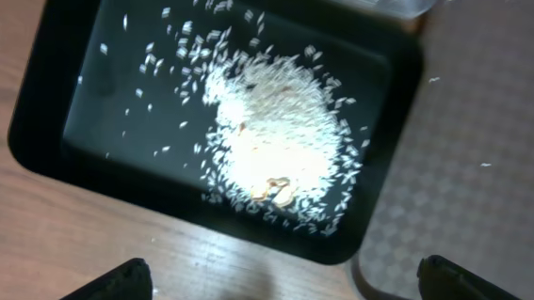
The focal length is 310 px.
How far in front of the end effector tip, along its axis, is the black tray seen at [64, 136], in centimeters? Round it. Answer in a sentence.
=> Looking down the gripper's axis, the fingertips are behind the black tray seen at [64, 136] by 17 centimeters.
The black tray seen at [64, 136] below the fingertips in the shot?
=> No.
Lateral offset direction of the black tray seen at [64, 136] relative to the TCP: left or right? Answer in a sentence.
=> In the photo, the black tray seen at [64, 136] is found to the left of the gripper.
